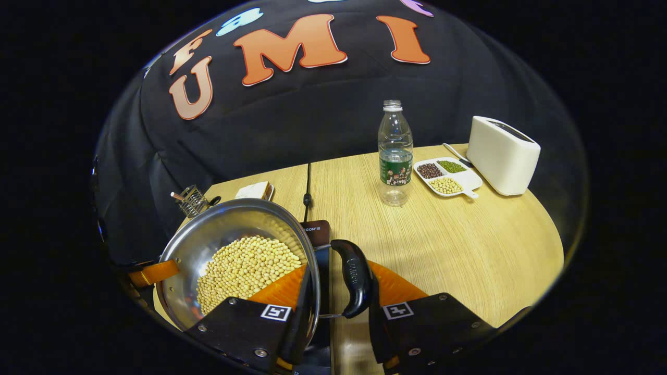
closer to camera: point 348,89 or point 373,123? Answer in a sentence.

Point 348,89 is the nearer one.

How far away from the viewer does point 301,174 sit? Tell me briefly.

Close to 509 mm.

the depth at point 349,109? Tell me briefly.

About 493 mm.

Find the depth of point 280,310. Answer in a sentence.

It's 61 mm away.

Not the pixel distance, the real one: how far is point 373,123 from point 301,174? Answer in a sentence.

I get 320 mm.

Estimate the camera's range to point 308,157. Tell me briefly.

607 mm or so.

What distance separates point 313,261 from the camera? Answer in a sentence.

I'd estimate 117 mm.

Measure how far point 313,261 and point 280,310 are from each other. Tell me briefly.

roughly 58 mm

